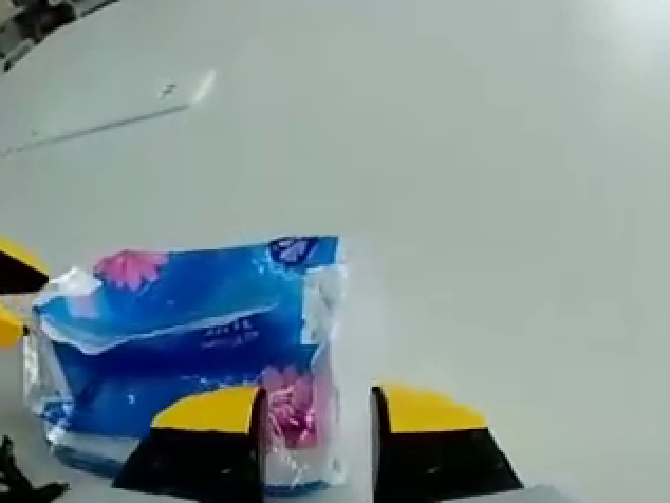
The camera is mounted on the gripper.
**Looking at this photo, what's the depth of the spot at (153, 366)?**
154 mm.

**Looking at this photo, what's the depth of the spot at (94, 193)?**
286 mm.

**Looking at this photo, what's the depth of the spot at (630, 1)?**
275 mm.

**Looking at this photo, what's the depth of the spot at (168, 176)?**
273 mm.

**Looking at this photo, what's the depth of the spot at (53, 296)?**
173 mm.

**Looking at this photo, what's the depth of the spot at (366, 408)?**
149 mm.

